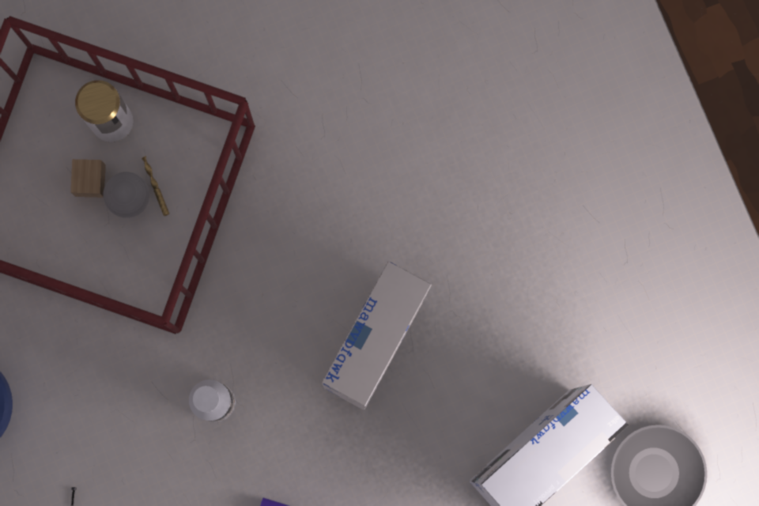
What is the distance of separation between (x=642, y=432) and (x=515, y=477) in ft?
0.828

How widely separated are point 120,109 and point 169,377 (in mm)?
338

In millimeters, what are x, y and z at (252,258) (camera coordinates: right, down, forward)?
(-158, 7, 2208)

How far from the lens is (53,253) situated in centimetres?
220.5

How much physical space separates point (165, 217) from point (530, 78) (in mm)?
491

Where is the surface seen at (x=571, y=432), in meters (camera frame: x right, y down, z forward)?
(0.214, 0.200, 1.981)

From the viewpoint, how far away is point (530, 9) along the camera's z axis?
7.372ft

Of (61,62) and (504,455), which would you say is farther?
(61,62)

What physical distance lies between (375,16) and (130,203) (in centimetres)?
39.0

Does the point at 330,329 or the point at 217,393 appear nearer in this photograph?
the point at 217,393

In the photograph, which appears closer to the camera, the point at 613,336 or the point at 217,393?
the point at 217,393

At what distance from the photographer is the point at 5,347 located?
2.192 meters

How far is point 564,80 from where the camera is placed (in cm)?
223.8

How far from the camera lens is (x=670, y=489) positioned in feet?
7.152

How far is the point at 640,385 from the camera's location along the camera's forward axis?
7.210ft

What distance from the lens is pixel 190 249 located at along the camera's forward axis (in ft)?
6.720

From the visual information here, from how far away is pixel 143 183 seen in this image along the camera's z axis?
7.135 ft

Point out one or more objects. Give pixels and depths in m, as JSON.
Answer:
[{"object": "box", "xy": [375, 335], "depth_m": 1.982}, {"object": "can", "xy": [103, 111], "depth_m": 2.090}]
